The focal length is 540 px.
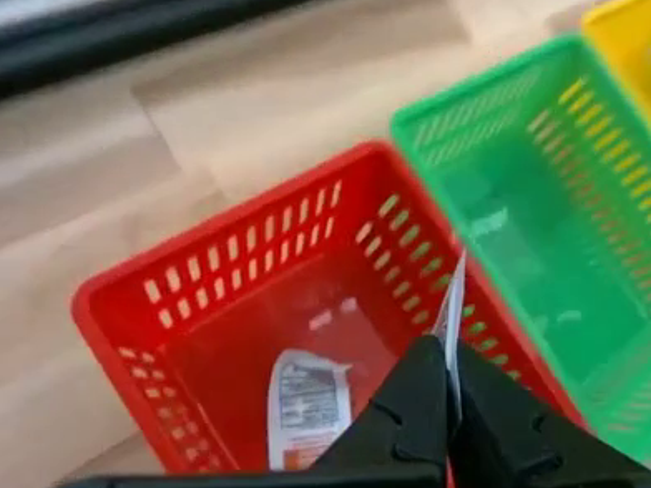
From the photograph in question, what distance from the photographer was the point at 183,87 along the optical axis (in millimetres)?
247

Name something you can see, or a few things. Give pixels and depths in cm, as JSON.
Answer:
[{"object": "red bin", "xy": [198, 281], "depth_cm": 19.0}]

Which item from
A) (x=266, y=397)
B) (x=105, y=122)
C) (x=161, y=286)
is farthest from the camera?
(x=105, y=122)

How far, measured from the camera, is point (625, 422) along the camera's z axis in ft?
0.62

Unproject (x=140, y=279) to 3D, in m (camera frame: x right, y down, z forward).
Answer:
(-0.053, 0.011, 0.165)

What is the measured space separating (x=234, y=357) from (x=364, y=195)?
0.260 ft

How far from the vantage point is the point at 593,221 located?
258 millimetres

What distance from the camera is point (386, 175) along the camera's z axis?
0.636 ft

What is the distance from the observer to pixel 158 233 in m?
0.22

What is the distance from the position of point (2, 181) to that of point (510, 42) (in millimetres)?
254

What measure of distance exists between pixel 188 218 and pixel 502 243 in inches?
5.55

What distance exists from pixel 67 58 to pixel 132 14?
0.106 feet

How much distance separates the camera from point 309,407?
0.20m

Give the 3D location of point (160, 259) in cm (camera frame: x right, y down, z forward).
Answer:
(-4.7, 0.5, 16.4)

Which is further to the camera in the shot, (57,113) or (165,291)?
(57,113)

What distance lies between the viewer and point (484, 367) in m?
0.09

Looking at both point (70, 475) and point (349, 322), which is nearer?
point (70, 475)

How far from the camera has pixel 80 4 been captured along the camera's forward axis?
23.5 centimetres
